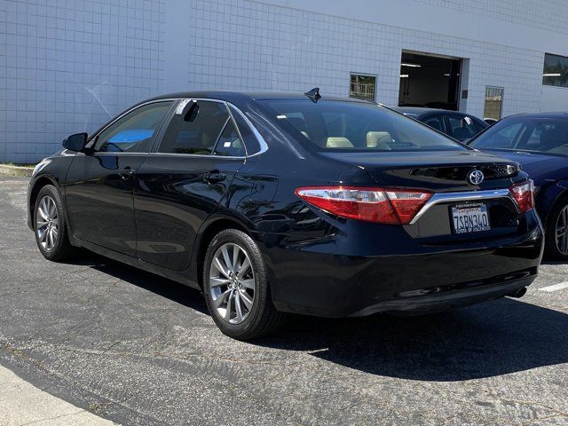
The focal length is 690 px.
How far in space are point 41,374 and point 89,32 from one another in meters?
12.1

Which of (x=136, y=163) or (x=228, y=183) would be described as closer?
(x=228, y=183)

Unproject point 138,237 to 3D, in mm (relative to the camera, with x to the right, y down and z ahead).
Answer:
(-1105, 185, 5246)

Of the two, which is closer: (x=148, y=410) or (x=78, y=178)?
(x=148, y=410)

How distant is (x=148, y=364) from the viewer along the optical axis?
4.03m

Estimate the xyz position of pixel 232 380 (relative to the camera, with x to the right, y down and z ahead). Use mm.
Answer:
(-286, 921, 3814)

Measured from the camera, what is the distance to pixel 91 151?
19.7ft

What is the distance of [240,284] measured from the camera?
4.39 m

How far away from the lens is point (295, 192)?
4008 mm

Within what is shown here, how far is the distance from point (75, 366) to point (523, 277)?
2786 millimetres

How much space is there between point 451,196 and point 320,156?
79 centimetres

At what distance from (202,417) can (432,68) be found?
26670 mm

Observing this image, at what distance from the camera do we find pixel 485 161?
14.1ft

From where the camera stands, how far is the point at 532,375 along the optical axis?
402cm

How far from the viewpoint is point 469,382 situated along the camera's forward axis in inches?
153

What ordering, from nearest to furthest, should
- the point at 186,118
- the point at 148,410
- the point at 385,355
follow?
1. the point at 148,410
2. the point at 385,355
3. the point at 186,118

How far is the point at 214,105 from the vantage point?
5012mm

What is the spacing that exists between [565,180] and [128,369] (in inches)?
194

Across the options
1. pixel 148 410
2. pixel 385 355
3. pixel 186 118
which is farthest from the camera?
pixel 186 118

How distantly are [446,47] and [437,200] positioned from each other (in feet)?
65.8

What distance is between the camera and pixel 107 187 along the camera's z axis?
5.60 m

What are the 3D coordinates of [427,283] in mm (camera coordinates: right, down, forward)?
(805, 396, 3893)
